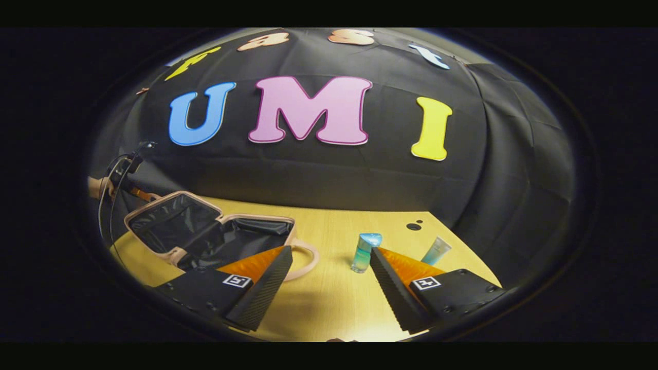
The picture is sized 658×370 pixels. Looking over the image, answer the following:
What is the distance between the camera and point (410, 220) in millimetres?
546

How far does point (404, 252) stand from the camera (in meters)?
0.372

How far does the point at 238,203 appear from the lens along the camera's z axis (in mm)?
580

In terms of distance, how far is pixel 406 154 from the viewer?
1.524 ft

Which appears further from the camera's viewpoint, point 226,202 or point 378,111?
point 226,202

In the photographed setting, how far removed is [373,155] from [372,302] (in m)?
0.459

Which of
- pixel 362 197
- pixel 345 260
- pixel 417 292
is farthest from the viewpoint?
pixel 362 197

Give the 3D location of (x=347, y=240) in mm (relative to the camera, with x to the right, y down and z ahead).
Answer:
(52, 137, 422)

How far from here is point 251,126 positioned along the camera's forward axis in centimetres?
39.4

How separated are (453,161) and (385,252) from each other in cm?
62.2

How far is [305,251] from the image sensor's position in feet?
1.171

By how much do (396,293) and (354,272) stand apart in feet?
0.852

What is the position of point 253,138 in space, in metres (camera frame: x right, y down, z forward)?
(-0.245, -0.215, 0.419)

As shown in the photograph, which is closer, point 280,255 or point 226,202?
point 280,255

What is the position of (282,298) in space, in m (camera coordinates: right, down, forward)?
(-0.086, 0.209, 0.211)

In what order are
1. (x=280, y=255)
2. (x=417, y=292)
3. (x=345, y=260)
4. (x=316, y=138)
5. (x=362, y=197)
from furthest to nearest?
(x=362, y=197)
(x=316, y=138)
(x=345, y=260)
(x=280, y=255)
(x=417, y=292)

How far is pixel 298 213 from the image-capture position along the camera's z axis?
1.815 feet

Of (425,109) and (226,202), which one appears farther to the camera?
(226,202)

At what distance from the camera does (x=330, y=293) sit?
0.238 metres

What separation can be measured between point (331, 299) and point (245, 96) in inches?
25.86

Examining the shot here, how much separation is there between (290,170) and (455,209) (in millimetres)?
825

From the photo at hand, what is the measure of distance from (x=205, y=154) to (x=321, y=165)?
475mm

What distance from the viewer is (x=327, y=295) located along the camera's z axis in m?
0.233
